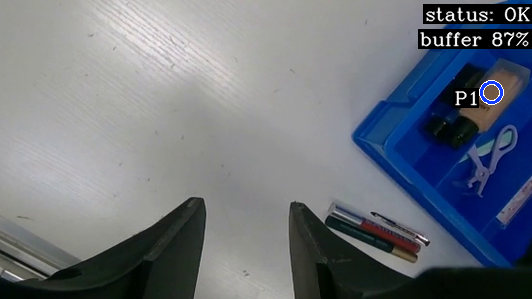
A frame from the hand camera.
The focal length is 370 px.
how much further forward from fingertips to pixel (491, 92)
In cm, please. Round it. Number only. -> 21
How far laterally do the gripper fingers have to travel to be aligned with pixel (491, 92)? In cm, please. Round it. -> right 23
